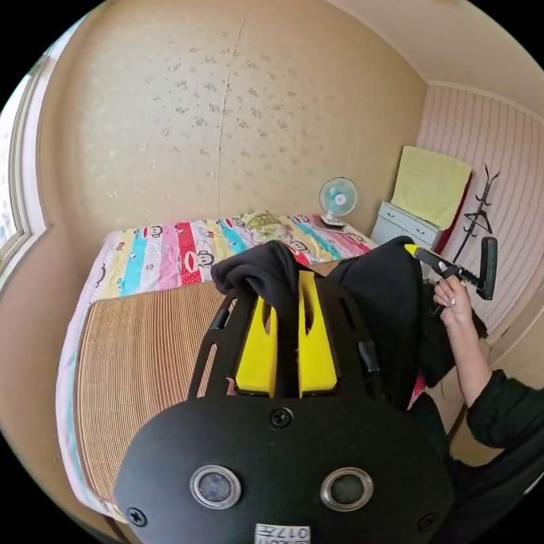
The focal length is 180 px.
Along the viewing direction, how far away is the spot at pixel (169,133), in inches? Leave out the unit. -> 46.3
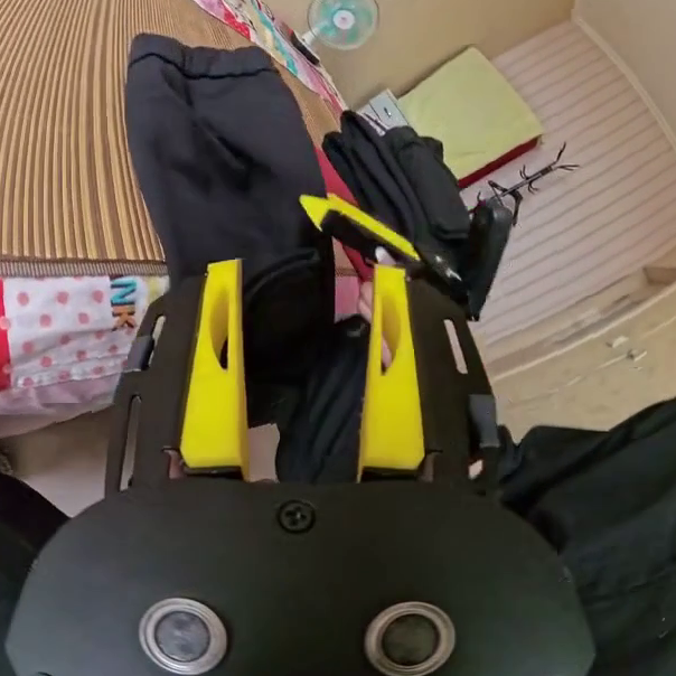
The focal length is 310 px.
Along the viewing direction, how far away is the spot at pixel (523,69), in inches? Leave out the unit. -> 85.5
